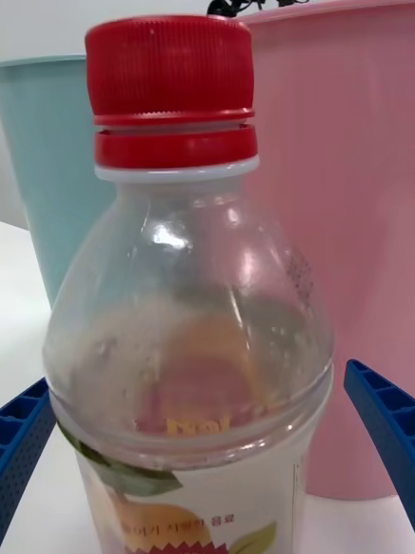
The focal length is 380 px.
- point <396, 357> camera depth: 6.1 inches
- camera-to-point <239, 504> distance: 2.9 inches
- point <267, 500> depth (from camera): 3.1 inches
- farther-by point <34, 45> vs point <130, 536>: 45.7 inches
